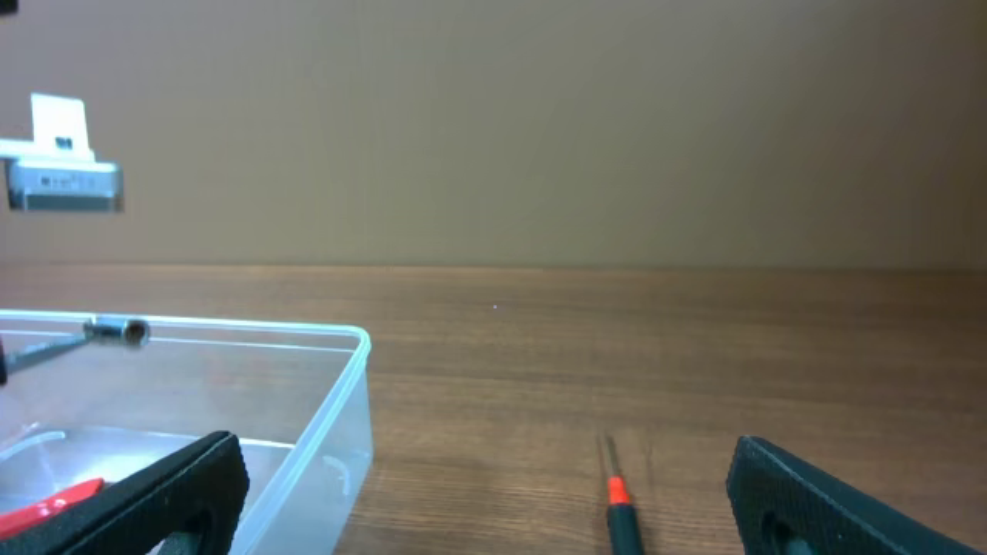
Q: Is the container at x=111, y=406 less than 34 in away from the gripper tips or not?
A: Yes.
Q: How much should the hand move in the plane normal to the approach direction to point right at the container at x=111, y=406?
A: Left: 11.2 in, down: 6.8 in.
